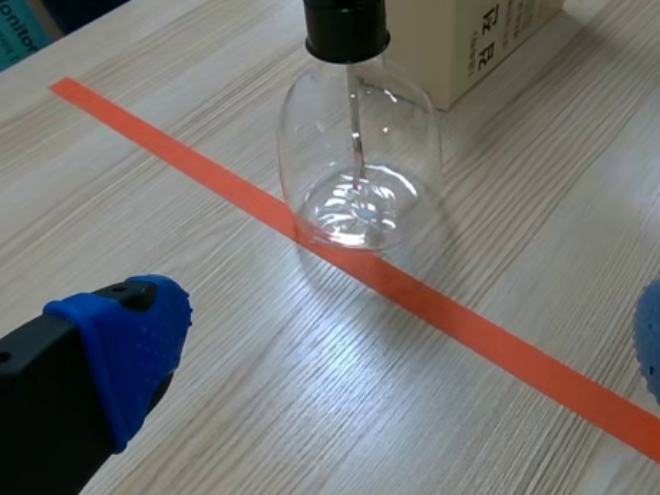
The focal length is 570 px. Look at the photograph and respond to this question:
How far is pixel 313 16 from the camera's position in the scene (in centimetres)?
25.3

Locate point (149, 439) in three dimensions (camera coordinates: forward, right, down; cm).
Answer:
(27.9, -8.9, 9.5)

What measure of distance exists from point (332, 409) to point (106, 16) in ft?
1.509

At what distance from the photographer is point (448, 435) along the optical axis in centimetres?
25.9

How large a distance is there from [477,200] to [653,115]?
14.7cm

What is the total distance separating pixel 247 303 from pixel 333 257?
0.057m

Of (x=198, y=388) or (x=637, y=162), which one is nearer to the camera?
(x=198, y=388)

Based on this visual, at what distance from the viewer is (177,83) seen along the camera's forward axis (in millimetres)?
467

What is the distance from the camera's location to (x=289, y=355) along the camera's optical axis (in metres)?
0.299

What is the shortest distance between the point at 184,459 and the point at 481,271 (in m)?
0.184

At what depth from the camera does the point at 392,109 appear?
0.281m

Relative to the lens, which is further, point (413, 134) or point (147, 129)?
point (147, 129)

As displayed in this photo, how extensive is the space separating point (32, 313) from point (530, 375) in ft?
0.928

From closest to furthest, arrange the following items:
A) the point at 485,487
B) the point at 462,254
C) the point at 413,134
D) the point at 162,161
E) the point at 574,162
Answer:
the point at 485,487 → the point at 413,134 → the point at 462,254 → the point at 574,162 → the point at 162,161

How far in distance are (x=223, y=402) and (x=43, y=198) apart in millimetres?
214

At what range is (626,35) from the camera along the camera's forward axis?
43.6 cm

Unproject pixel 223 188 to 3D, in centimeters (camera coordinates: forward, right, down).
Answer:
(38.5, -7.1, -3.9)

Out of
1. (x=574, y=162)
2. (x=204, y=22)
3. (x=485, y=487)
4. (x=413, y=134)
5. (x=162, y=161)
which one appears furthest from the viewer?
(x=204, y=22)

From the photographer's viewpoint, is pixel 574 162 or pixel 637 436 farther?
pixel 574 162

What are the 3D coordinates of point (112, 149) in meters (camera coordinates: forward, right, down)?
(0.426, -0.158, -0.071)

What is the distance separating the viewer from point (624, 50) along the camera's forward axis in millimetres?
424

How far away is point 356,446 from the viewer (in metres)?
0.263

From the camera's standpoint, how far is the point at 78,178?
0.410 m
